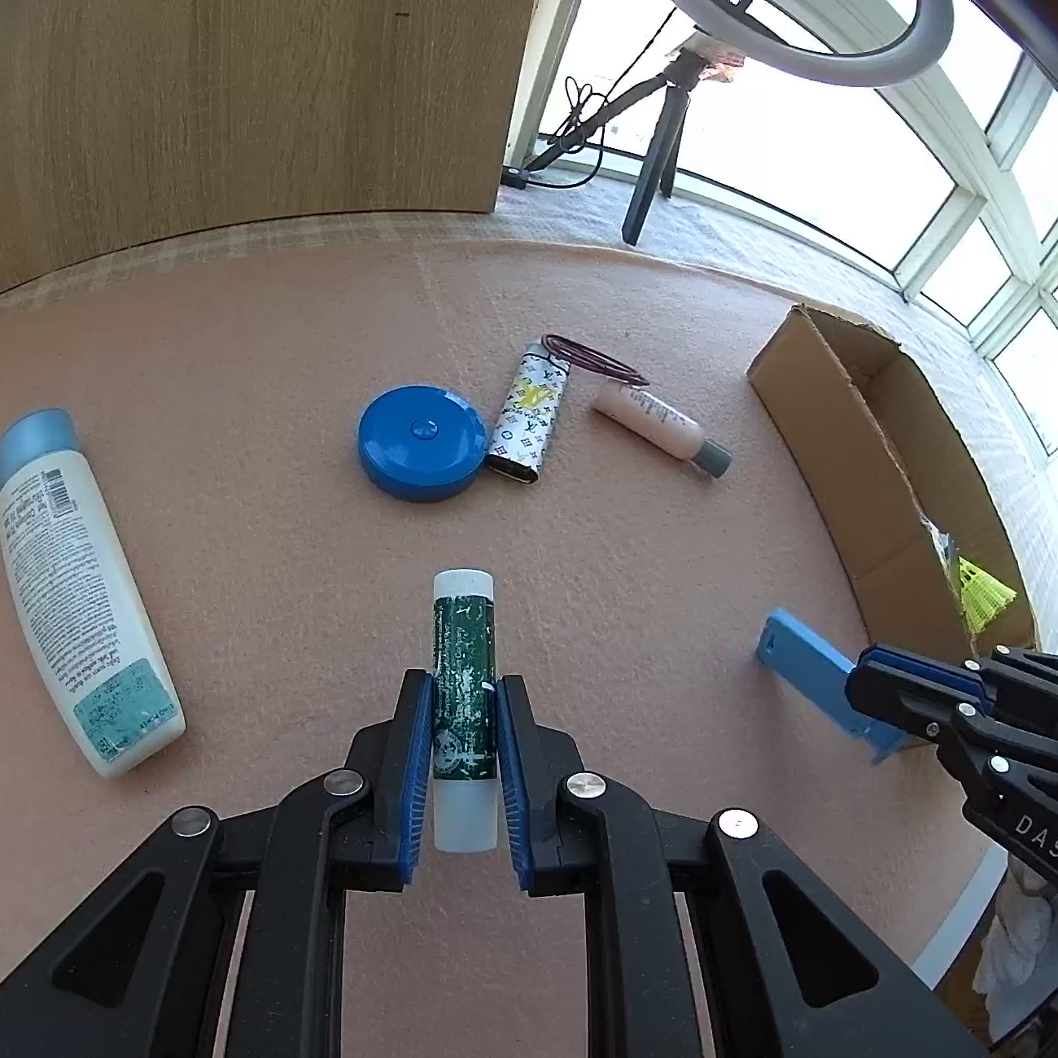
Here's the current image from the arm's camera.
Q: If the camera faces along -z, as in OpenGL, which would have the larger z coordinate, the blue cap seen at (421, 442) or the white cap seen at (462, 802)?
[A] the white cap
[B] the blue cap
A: A
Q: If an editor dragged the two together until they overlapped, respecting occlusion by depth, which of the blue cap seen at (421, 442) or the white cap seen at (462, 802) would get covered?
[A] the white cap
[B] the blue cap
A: B
